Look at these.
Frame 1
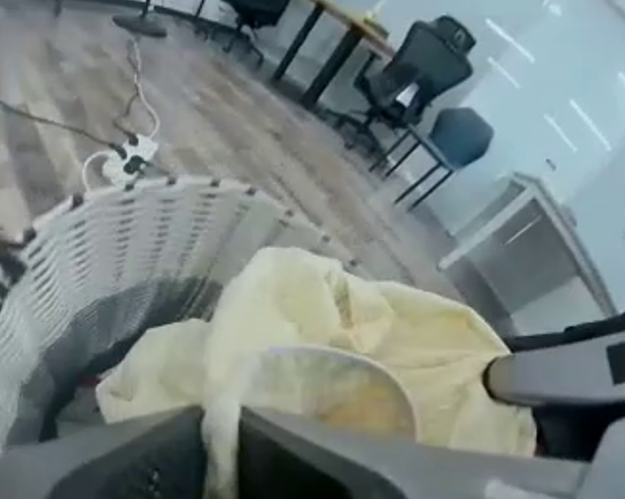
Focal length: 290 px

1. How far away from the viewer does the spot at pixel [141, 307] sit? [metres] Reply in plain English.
Somewhere near 0.304 metres.
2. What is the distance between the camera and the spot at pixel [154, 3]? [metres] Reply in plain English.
Approximately 1.961 metres.
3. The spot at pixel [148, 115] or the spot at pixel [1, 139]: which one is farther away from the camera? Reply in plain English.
The spot at pixel [148, 115].
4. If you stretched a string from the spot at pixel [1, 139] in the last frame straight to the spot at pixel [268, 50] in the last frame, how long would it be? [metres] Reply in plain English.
Around 3.139 metres, point to point.
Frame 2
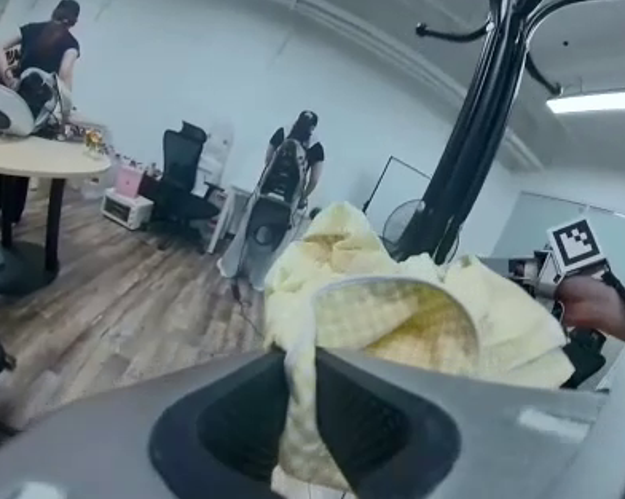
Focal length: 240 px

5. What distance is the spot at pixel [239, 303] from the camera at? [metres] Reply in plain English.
Approximately 1.792 metres.
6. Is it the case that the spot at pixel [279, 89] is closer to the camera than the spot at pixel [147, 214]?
No.
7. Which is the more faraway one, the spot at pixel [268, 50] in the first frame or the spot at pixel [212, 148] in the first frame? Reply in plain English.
The spot at pixel [268, 50] in the first frame is the farther one.
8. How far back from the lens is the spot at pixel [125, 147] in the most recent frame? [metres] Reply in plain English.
Roughly 2.255 metres.
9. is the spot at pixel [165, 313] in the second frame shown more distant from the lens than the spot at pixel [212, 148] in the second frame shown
No.
